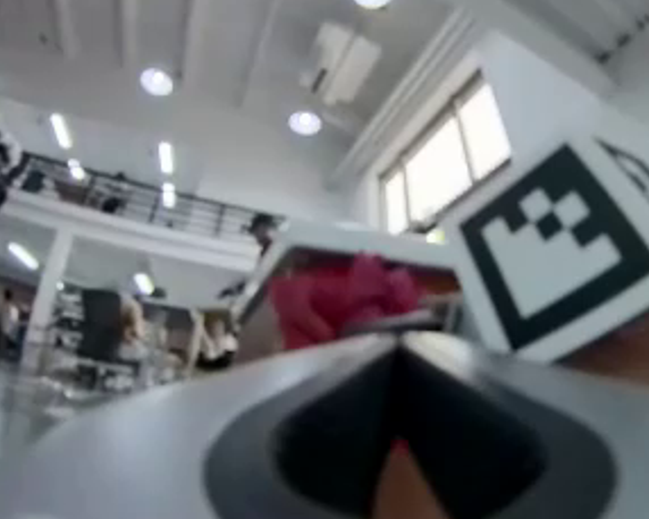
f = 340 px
Which is farther from the spot the photo was taken from, the spot at pixel column 491, row 30 or the spot at pixel column 371, row 164? Tell me briefly. The spot at pixel column 371, row 164.
Estimate how far from the lens the red cloth is. Answer in metres. Tell me briefly. It may not be in the frame, in which case answer 'can't see it'. Roughly 0.22 metres from the viewpoint.
Estimate how far from the lens the spot at pixel column 162, row 363 is. Answer in metres. Answer in a sentence. Its depth is about 1.94 metres.
